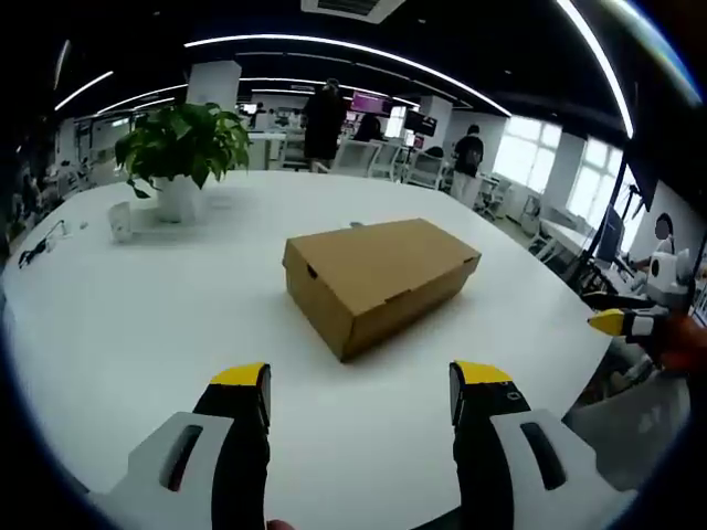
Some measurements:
camera range to point 292,193: 0.738 metres
distance from camera to point 369,220: 0.651 metres
direct distance point 413,150–point 397,427: 3.923 metres
point 513,186–point 369,220 distance: 5.272 metres
point 397,427 depth estimate: 0.201 metres
